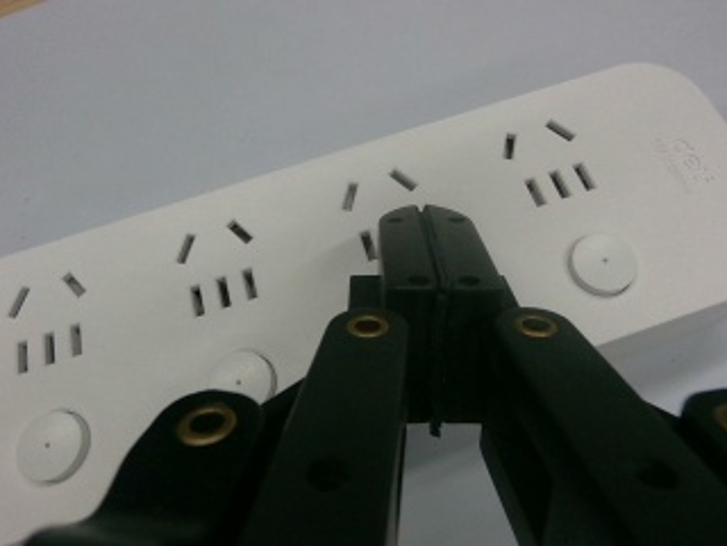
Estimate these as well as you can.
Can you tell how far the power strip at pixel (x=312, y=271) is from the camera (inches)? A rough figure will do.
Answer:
5 inches or so.
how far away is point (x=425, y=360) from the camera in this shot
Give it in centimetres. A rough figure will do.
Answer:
Its depth is about 9 centimetres.
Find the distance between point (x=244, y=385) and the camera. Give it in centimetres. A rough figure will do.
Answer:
Around 11 centimetres.
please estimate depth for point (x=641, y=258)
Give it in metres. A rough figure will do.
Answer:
0.11 metres, roughly.
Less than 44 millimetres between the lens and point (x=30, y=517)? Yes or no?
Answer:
no
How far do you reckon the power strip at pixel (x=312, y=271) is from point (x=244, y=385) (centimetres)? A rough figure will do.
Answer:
Just about 3 centimetres.
